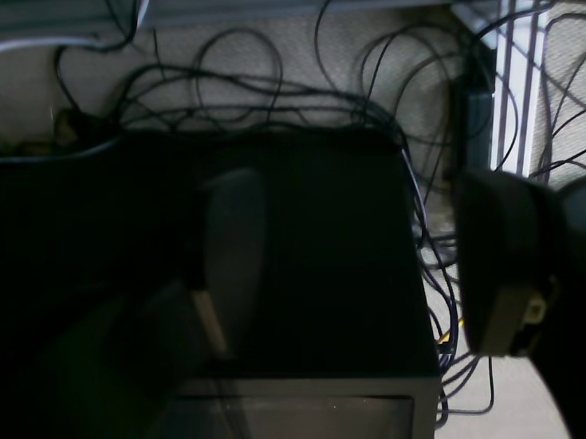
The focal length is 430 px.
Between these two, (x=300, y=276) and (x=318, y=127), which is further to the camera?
(x=318, y=127)

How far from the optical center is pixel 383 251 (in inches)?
12.86

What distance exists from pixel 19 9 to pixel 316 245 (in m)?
0.565

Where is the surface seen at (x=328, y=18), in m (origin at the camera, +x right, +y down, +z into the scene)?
(0.051, -0.275, 0.596)

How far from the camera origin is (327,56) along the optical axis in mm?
618

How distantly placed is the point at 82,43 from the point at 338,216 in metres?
0.498

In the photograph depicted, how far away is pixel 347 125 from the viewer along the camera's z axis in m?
0.652

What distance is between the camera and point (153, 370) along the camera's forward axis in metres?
0.080

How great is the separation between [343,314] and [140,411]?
201 mm

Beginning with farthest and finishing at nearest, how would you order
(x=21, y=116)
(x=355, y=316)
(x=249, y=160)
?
(x=21, y=116) > (x=249, y=160) > (x=355, y=316)

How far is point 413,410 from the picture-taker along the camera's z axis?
23.2cm

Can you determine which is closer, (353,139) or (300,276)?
(300,276)

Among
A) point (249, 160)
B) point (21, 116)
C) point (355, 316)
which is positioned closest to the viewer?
point (355, 316)

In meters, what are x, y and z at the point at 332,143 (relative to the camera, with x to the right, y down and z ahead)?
(0.056, -0.105, 0.599)

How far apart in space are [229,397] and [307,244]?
0.134 metres

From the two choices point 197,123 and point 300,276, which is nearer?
point 300,276

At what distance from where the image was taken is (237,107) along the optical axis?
26.70 inches

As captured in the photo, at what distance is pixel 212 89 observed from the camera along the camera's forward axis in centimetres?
67.4

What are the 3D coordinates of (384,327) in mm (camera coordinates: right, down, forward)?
(55, 65, 254)

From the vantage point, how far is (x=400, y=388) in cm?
22.6

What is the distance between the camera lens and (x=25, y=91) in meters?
0.736

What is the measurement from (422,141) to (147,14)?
1.351ft

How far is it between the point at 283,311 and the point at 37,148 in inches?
26.08
